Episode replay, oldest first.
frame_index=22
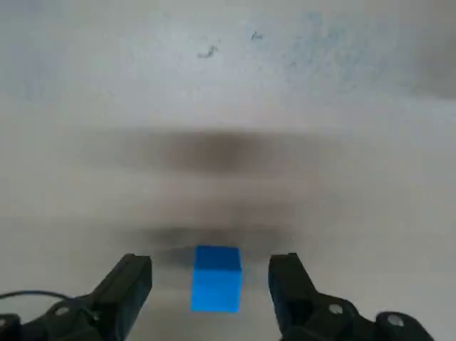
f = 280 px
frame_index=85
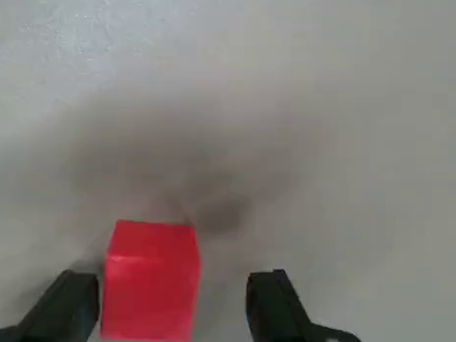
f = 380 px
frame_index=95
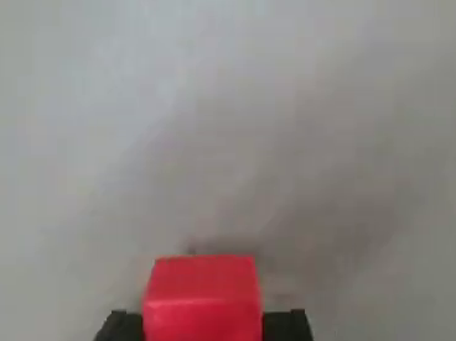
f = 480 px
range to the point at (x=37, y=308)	20.6 cm
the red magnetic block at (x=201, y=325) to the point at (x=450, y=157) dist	13.0 cm
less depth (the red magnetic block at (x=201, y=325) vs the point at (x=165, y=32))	the red magnetic block at (x=201, y=325)
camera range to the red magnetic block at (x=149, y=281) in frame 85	13.6 cm
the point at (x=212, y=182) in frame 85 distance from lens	17.0 cm
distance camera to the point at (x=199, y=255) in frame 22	21.4 cm
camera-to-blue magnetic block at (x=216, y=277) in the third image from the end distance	19.5 cm
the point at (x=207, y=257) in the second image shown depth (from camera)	17.8 cm
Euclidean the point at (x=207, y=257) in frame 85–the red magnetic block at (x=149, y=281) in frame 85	4.7 cm
